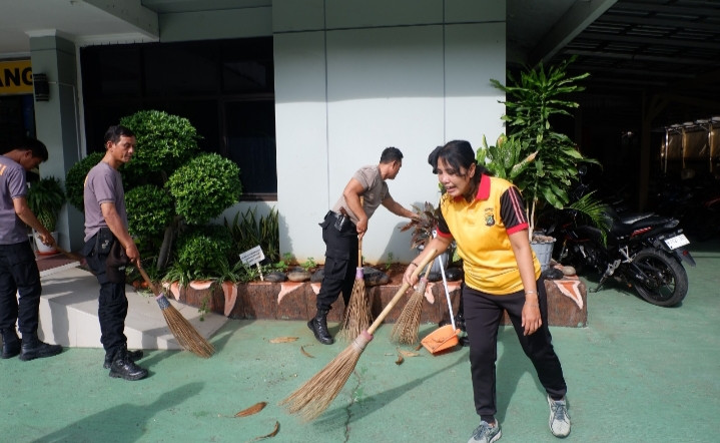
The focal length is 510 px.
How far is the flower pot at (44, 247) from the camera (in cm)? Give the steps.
Opposite edges: (32, 236), (57, 236)
Physical size ≈ 30.4 cm
Size in the image = 57 - 32 = 25 px
Depth = focal length × physical size / size in the image = 510 × 30.4 / 25 = 620.2 cm
